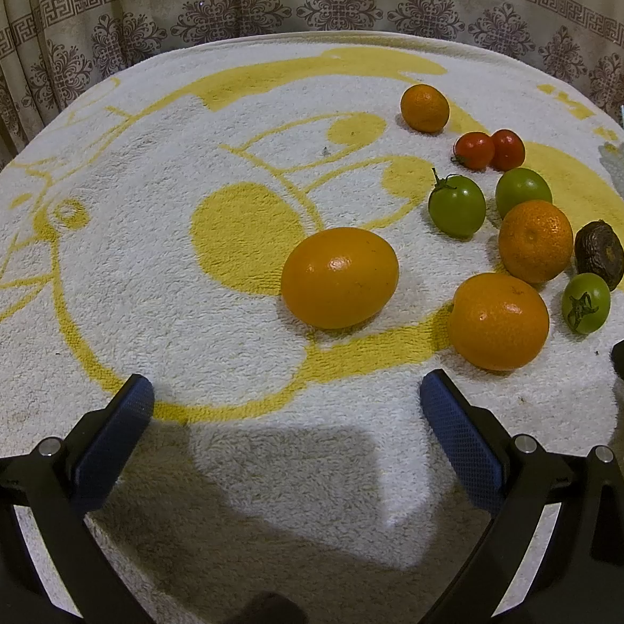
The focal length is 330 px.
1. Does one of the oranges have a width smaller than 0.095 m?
Yes.
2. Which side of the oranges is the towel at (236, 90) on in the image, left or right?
left
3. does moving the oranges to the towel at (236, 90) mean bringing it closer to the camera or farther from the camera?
farther
